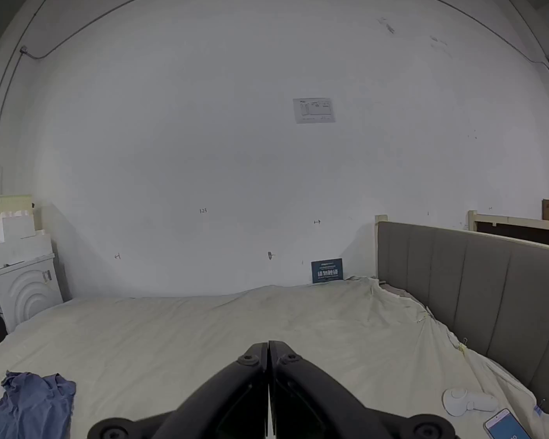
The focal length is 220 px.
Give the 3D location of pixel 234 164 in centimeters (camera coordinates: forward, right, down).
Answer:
(118.4, -21.5, -30.5)

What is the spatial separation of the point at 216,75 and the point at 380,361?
1564 millimetres

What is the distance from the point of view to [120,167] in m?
1.172

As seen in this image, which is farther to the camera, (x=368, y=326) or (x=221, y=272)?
(x=221, y=272)

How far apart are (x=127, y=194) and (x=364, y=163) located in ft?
4.668

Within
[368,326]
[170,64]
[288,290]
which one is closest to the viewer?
[368,326]

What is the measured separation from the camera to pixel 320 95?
117.8 cm

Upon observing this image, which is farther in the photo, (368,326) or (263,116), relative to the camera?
(263,116)

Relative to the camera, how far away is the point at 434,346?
0.420 meters

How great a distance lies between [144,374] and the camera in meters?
0.445

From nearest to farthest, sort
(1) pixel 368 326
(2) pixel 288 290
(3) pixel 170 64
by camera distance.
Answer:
(1) pixel 368 326
(2) pixel 288 290
(3) pixel 170 64

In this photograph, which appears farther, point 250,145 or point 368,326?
point 250,145

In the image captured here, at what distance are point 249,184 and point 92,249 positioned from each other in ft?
3.858

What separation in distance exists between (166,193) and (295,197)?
0.735m

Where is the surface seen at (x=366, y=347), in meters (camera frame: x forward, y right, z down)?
(0.512, 0.260, 0.348)

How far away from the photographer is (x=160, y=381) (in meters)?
0.429

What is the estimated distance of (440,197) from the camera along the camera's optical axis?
120.3 cm

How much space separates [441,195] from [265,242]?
1.195m

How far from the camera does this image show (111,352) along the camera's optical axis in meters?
0.529

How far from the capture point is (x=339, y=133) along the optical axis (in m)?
1.187

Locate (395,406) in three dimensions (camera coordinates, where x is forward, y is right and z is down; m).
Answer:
(0.290, 0.250, 0.364)

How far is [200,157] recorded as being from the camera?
118.0cm

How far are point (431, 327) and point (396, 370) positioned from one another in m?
0.210
